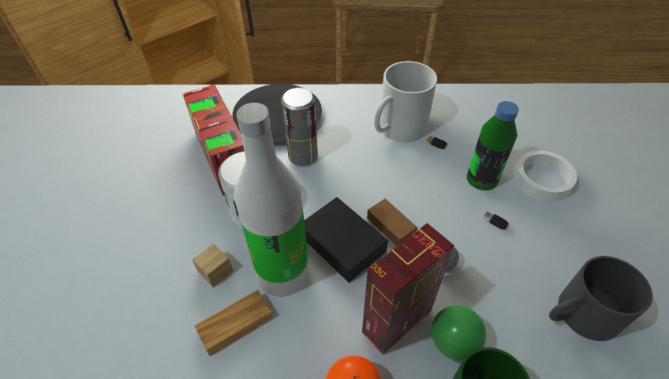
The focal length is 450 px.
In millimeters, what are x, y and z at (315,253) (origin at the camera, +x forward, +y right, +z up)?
(679, -29, -95)

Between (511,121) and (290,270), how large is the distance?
1.252ft

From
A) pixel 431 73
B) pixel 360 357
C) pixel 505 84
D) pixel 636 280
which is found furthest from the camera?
pixel 505 84

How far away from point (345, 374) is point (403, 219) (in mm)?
260

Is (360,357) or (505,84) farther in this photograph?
(505,84)

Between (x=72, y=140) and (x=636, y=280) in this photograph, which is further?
(x=72, y=140)

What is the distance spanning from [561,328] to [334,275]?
0.312 m

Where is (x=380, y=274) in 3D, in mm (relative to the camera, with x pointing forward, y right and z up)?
(468, 48, -88)

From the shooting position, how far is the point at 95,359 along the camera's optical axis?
1.900 ft

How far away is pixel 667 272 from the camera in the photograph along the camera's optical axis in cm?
65.2

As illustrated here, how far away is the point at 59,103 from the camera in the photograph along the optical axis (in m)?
0.910

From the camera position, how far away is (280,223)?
1.658 feet

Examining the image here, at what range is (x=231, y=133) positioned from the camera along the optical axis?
710mm

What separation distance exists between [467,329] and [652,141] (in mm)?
573

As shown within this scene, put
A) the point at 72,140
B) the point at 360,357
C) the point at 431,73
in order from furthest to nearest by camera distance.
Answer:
the point at 72,140 > the point at 431,73 > the point at 360,357

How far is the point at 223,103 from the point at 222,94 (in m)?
0.180

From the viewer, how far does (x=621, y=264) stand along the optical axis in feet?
1.902

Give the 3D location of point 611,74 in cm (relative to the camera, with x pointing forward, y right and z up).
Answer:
(221.2, 135.4, 56.2)

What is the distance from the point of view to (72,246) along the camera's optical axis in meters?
0.690

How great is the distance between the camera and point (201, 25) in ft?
5.968

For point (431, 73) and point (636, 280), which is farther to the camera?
point (431, 73)

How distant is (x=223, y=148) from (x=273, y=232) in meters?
0.231

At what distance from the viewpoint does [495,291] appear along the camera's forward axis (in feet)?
2.084
